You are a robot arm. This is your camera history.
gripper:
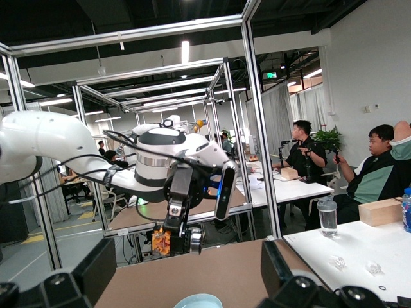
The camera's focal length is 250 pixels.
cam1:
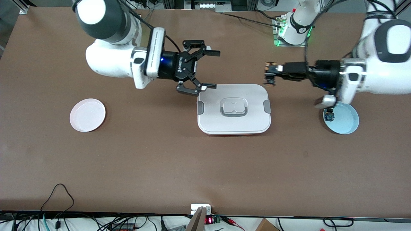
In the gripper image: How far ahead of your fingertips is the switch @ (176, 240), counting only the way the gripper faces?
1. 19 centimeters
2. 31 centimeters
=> 2. 31 centimeters
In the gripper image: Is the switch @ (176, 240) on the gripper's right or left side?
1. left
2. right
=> 1. left
